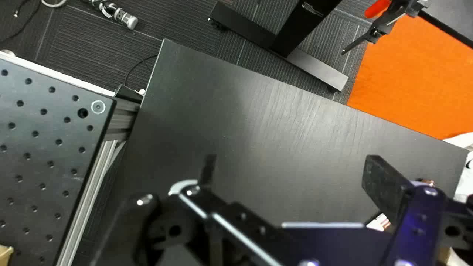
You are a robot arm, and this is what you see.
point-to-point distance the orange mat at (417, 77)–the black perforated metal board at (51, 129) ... 142.3 cm.
